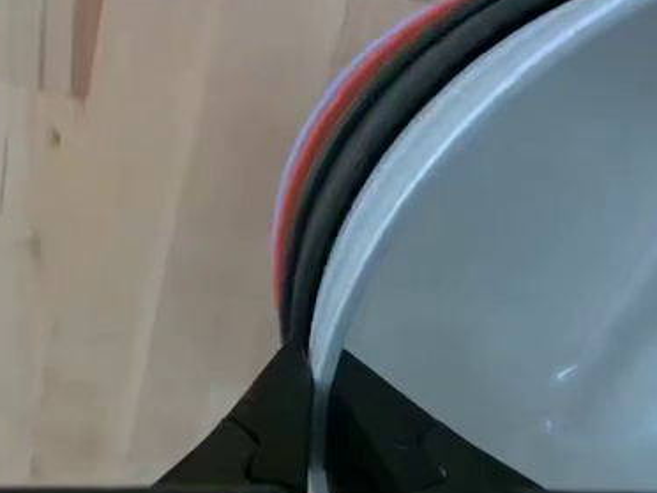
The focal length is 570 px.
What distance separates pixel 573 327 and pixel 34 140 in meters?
0.20

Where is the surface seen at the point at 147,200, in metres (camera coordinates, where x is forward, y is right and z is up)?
(0.236, -0.076, 0.019)

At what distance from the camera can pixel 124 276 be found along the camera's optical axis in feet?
0.80

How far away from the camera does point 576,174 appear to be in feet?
0.40

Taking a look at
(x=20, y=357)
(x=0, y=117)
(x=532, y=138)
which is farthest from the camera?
(x=20, y=357)

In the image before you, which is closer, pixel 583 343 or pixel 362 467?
pixel 362 467

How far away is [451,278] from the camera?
0.12 m

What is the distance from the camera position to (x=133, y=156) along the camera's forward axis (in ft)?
0.76

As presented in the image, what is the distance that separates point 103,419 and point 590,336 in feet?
0.71

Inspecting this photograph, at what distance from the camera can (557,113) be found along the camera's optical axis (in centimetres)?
11.3

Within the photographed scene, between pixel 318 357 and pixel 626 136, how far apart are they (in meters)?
0.08

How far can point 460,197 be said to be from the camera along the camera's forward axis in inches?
4.50

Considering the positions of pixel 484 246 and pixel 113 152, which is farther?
pixel 113 152

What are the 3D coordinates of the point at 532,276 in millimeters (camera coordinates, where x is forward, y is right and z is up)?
(132, 45, -7)

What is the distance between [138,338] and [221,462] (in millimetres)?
205

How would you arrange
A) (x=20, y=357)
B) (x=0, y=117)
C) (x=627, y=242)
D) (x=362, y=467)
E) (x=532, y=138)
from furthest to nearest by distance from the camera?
(x=20, y=357) > (x=0, y=117) > (x=627, y=242) > (x=532, y=138) > (x=362, y=467)

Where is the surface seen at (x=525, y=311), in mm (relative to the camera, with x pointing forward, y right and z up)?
(136, 45, -15)

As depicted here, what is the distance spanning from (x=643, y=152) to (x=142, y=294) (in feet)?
0.64

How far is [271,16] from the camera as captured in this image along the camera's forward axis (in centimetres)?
22.3

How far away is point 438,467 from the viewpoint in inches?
2.50

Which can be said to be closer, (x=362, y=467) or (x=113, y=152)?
(x=362, y=467)

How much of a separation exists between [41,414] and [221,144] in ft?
0.51

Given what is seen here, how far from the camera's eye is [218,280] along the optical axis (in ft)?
0.82
